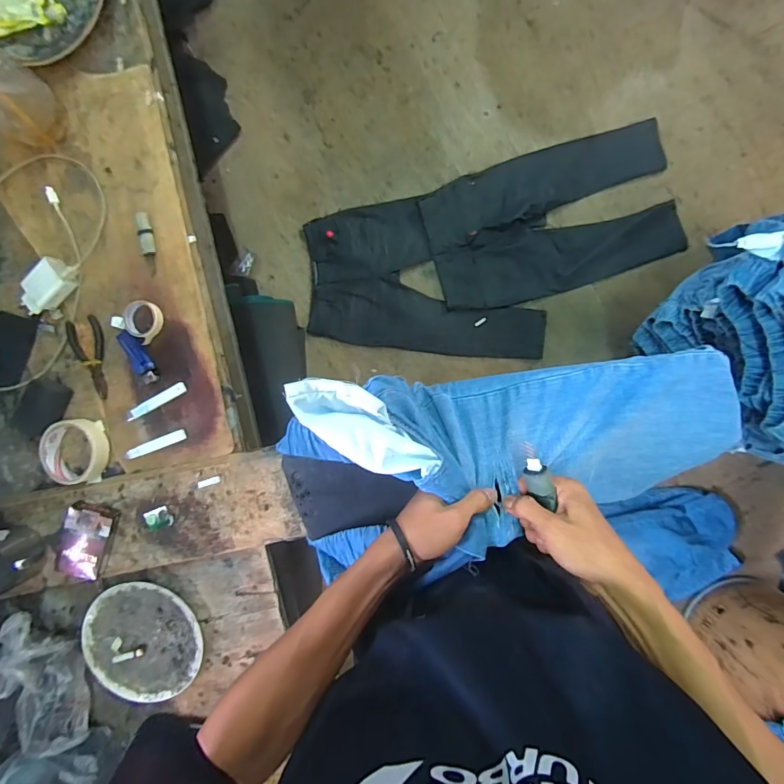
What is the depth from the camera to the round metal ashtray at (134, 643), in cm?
59.7
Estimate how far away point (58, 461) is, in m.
0.578
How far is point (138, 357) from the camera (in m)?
0.579
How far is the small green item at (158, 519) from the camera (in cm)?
58.1
